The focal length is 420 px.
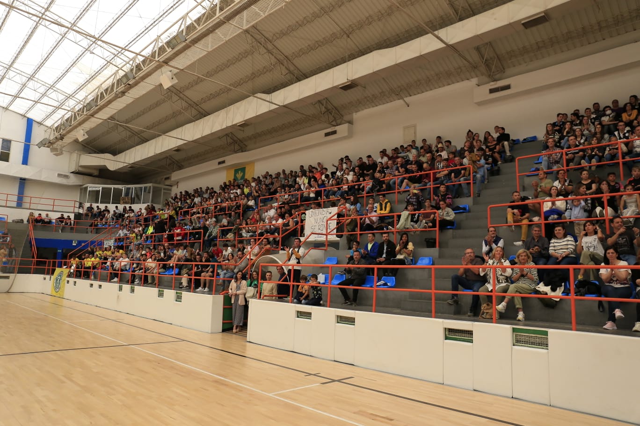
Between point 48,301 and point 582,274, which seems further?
point 48,301

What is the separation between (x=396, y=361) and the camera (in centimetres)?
657

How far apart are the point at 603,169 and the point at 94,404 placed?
10.1 meters

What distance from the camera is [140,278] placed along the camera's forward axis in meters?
15.5

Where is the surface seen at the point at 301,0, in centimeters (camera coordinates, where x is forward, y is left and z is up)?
(1381, 59, 695)

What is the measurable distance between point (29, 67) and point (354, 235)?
72.1ft

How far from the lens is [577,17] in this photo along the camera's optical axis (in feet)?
37.3

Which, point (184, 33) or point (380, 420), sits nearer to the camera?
point (380, 420)

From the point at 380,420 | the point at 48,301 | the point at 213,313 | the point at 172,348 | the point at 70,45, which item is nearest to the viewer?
the point at 380,420

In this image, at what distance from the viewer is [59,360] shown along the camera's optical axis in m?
7.04

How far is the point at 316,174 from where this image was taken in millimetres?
16578

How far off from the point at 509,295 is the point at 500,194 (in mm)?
4936

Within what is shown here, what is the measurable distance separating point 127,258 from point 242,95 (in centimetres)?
910

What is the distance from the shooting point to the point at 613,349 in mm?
4707

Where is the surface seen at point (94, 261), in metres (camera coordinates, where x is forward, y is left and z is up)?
(17.78, 9.48, -2.05)

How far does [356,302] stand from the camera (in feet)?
28.3

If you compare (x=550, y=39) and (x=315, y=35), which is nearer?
(x=550, y=39)

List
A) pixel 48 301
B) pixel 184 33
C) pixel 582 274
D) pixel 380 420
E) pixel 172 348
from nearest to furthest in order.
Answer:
1. pixel 380 420
2. pixel 582 274
3. pixel 172 348
4. pixel 184 33
5. pixel 48 301

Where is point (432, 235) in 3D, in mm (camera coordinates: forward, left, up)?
(9828, -2623, -516)

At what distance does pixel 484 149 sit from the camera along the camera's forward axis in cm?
1208

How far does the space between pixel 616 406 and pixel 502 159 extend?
27.7 feet

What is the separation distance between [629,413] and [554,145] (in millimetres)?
7174

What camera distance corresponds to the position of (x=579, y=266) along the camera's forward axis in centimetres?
511
